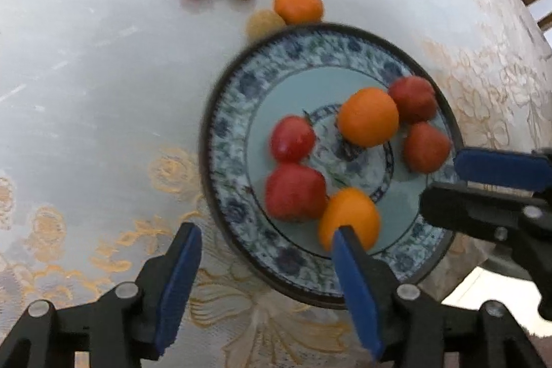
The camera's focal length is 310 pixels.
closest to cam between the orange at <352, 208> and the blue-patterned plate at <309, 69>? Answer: The orange.
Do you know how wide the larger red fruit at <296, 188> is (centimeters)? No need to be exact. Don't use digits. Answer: Three centimetres.
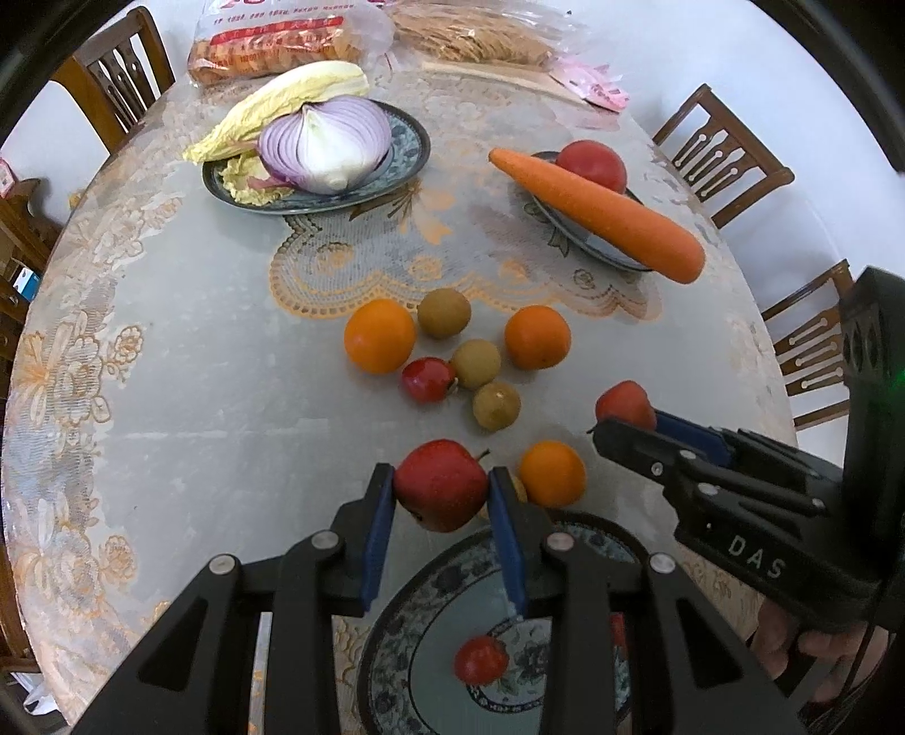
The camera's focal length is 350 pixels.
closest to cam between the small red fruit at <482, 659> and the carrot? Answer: The small red fruit.
